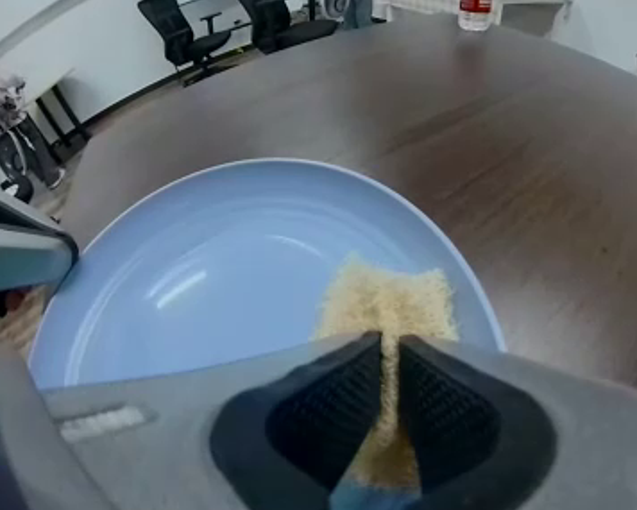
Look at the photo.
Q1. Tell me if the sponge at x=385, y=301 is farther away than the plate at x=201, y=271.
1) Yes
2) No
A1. 2) No

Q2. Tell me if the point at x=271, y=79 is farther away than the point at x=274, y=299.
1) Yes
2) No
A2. 1) Yes

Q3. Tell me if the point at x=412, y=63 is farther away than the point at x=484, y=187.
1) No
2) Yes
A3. 2) Yes

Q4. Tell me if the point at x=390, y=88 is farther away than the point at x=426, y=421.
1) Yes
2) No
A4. 1) Yes

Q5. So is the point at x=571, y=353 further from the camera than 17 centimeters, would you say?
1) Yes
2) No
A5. 2) No

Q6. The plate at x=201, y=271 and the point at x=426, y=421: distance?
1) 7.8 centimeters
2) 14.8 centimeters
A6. 2) 14.8 centimeters

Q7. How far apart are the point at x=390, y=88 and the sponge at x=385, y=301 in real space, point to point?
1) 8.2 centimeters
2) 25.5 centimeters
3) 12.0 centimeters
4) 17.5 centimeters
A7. 2) 25.5 centimeters

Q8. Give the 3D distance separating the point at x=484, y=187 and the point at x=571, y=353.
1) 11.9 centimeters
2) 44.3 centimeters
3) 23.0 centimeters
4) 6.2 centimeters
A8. 1) 11.9 centimeters

